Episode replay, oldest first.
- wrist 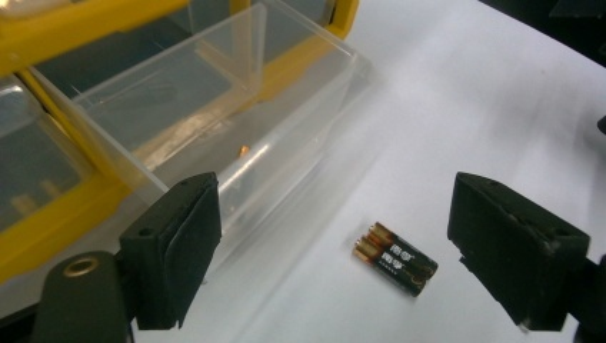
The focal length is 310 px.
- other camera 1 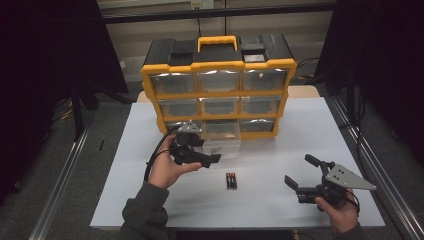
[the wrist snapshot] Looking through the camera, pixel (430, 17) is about 15.1 in away.
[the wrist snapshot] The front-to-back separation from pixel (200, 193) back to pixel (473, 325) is 4.8 in.
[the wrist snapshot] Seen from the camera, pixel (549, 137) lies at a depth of 12.1 in.
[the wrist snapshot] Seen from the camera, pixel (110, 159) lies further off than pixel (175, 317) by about 3.1 in.
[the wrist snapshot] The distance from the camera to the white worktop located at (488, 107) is 12.4 in.
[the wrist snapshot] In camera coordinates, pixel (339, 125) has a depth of 10.7 in.
